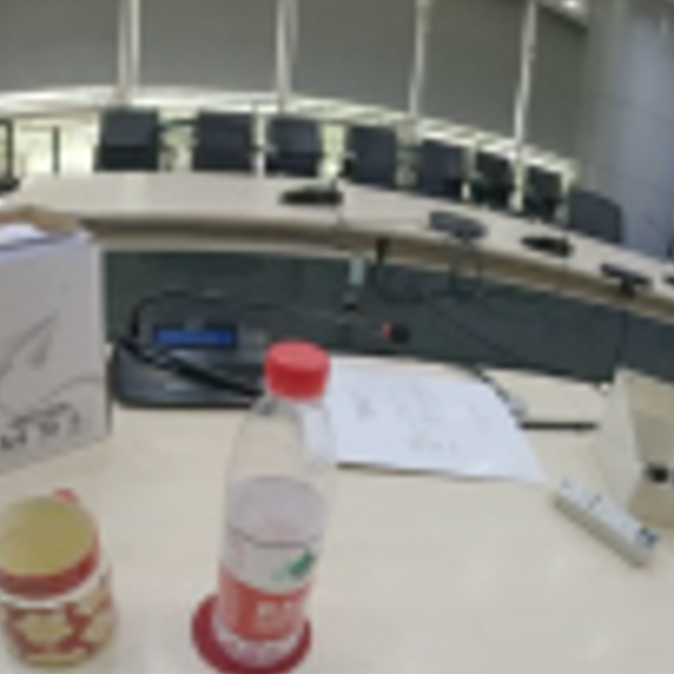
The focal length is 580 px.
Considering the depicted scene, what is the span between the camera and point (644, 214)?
160.49 inches

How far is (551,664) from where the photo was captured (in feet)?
1.31

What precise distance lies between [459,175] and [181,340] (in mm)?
5054

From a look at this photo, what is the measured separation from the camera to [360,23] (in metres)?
4.83

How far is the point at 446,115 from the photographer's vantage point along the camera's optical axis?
18.057 ft

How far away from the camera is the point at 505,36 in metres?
5.31

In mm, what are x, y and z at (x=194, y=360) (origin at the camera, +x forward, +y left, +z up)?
(689, 171, -26)

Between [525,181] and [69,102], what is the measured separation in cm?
449.9

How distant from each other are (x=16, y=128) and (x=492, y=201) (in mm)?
4474

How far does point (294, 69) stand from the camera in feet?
15.88

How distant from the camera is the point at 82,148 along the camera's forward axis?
4372 mm

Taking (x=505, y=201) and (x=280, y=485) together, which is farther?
(x=505, y=201)

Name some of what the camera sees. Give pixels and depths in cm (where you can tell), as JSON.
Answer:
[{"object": "short jar", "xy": [56, 571], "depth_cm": 29.1}, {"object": "clear plastic bottle", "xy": [274, 512]}, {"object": "conference microphone", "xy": [194, 353], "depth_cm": 70.1}]

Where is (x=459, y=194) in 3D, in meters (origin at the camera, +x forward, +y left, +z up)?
(5.385, -1.202, 1.400)

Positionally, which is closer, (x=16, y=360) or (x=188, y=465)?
(x=16, y=360)

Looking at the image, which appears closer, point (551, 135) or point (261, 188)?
point (261, 188)

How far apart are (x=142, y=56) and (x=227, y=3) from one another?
0.89m

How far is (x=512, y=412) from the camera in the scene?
783mm
